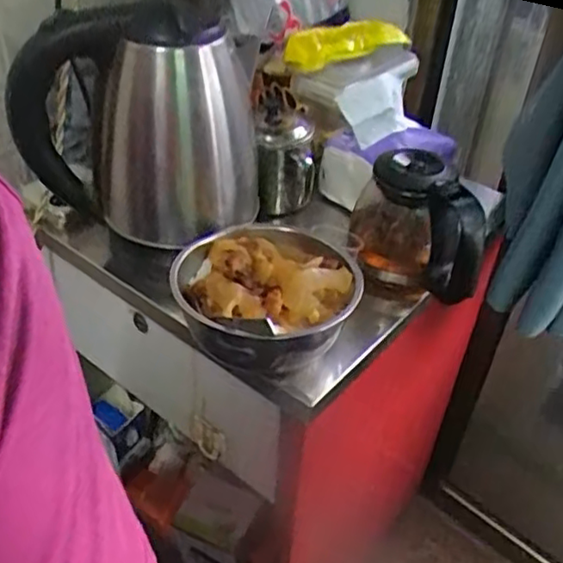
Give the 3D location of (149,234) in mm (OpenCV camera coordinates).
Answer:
(-129, -46, 620)

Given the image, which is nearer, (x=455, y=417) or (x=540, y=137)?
(x=540, y=137)

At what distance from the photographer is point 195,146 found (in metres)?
0.59

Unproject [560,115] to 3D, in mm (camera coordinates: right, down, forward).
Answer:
(258, -153, 592)

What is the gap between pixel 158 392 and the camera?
2.348 feet

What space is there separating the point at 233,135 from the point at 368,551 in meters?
0.90

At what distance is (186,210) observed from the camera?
62.7 cm

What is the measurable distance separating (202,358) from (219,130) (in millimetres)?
218

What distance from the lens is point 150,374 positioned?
0.71 metres

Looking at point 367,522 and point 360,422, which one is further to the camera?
point 367,522

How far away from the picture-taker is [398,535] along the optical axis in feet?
4.04

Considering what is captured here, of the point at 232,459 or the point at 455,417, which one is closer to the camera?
the point at 232,459

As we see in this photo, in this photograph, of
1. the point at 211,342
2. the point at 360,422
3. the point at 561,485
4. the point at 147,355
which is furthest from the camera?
the point at 561,485

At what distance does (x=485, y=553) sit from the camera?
117.2cm

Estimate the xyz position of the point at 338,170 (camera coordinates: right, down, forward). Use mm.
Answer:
(67, -131, 752)

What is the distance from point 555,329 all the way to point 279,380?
320mm

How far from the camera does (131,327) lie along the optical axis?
0.69 m

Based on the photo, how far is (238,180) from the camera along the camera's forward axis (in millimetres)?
641

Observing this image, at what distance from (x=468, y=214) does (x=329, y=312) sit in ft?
0.54

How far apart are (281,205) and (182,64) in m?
0.25

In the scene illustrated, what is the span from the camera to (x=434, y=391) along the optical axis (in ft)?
3.29

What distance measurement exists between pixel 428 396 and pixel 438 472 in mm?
245

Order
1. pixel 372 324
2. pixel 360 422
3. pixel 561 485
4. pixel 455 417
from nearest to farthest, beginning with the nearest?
1. pixel 372 324
2. pixel 360 422
3. pixel 455 417
4. pixel 561 485
